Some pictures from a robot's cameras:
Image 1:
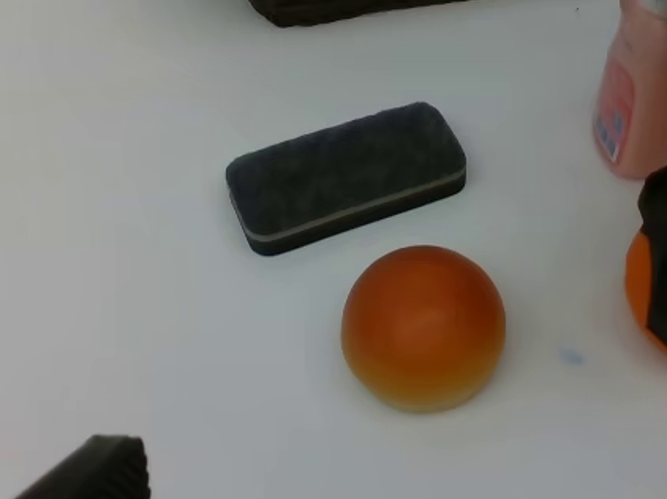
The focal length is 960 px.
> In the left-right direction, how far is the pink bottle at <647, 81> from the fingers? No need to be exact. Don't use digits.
ten centimetres right
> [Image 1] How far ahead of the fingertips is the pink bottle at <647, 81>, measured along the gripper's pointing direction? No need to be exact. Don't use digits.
thirty-one centimetres
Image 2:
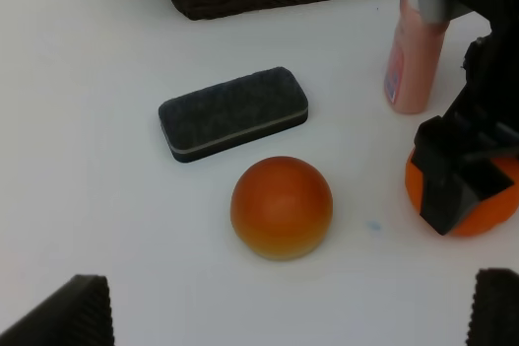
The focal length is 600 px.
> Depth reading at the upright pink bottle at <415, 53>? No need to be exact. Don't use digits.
forty-three centimetres
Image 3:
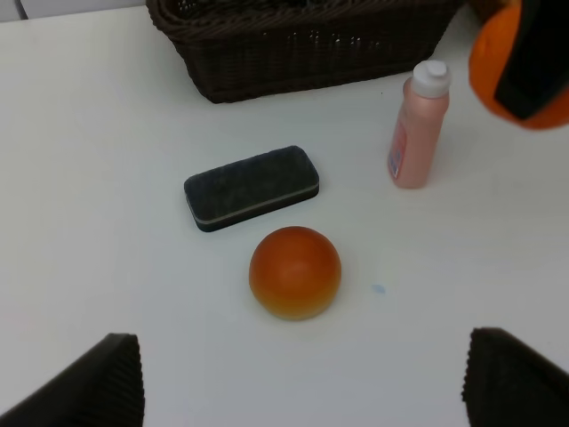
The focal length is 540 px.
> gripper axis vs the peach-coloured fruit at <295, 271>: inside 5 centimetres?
nope
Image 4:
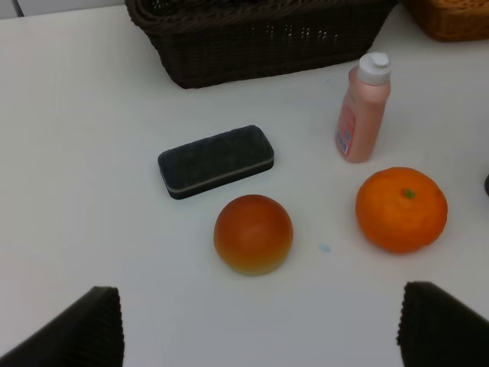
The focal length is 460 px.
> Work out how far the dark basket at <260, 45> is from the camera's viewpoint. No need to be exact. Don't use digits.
forty-seven centimetres
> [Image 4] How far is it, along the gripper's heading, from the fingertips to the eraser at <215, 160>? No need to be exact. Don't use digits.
twenty-nine centimetres
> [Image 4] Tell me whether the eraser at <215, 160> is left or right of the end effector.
left
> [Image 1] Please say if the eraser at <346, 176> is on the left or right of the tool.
left
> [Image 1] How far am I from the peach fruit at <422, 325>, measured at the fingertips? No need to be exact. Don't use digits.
twenty-five centimetres
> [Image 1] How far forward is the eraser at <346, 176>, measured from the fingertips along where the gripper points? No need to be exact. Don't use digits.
thirty-three centimetres
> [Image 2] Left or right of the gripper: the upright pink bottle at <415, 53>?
right
